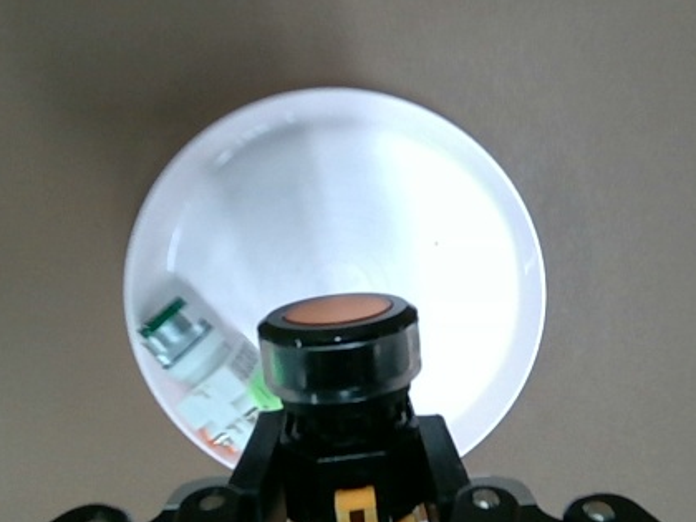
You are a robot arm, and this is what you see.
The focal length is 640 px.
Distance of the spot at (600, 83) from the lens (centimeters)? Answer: 27.5
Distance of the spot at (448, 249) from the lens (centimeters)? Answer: 29.2
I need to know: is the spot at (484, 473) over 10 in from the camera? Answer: yes
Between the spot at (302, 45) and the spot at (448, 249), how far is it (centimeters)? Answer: 11.2
